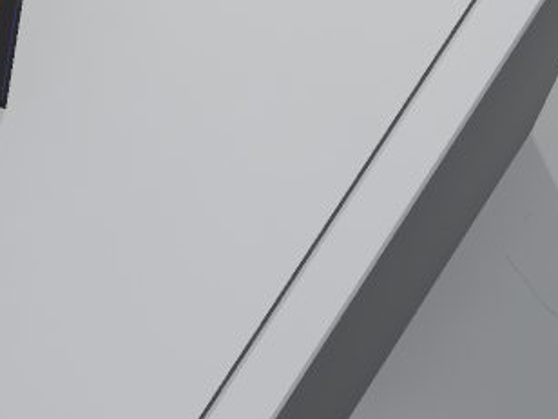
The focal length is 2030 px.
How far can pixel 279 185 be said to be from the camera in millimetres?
484

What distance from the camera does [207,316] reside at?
1.570 ft

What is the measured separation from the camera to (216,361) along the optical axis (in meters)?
0.476

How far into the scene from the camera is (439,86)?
48.8 centimetres

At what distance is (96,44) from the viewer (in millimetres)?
491
